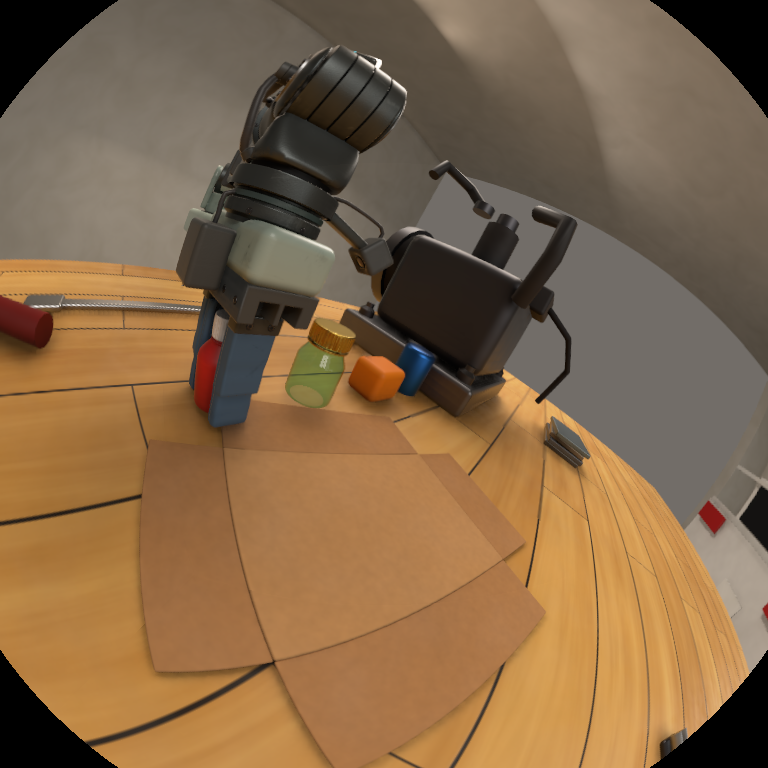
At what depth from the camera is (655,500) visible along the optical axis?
0.70 m

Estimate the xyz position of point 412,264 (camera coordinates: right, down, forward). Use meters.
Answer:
(0.052, -0.217, 0.479)

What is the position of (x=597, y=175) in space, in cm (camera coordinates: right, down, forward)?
(211.8, -206.9, 165.9)

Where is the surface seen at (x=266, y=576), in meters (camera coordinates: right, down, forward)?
(-0.055, 0.090, 0.102)

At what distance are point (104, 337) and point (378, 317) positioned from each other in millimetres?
477

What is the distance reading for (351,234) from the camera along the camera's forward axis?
0.582ft

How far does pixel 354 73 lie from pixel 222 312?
16.6 cm

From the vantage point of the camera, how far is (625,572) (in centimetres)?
21.3

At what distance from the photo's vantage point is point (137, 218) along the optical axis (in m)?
1.35

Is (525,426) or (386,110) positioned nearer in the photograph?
(386,110)

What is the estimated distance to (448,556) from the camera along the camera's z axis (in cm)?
16.3

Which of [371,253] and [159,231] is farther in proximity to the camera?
[159,231]

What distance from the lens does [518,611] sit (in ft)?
0.44

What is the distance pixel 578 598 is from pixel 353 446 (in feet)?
0.85

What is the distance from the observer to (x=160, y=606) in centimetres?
6.1

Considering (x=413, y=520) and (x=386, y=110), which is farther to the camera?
(x=413, y=520)

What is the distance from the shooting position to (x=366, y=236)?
135.66 inches

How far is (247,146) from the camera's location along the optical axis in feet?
0.34

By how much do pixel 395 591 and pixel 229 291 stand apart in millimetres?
182

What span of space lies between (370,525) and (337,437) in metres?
0.09

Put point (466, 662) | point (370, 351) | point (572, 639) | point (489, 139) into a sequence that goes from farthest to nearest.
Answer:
point (489, 139)
point (370, 351)
point (572, 639)
point (466, 662)

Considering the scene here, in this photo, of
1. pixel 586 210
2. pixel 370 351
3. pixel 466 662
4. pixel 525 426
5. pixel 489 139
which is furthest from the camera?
pixel 586 210

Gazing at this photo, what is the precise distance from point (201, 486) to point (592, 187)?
3639mm
